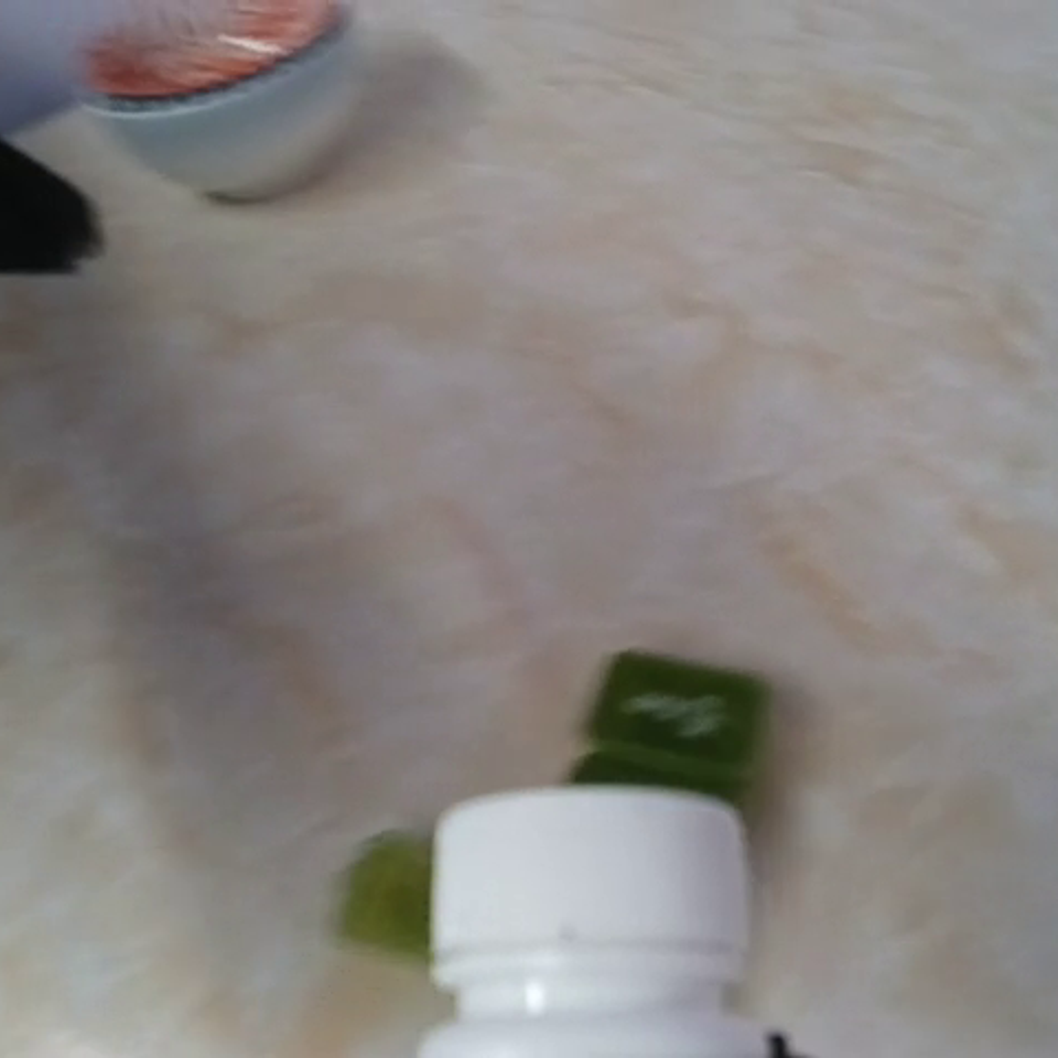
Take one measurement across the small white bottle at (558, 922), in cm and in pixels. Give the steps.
True size ~ 2.4 cm
Edge pixels: (433, 922), (746, 922)
Apparent size = 746 - 433 = 313 px
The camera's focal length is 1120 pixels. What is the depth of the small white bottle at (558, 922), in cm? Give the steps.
Depth = focal length * true size / apparent size = 1120 * 2.4 / 313 = 8.6 cm
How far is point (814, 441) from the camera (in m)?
0.345
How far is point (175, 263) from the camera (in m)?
0.465
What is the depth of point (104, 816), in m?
0.294
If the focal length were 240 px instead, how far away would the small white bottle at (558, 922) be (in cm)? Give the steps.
Depth = focal length * true size / apparent size = 240 * 2.4 / 313 = 1.8 cm
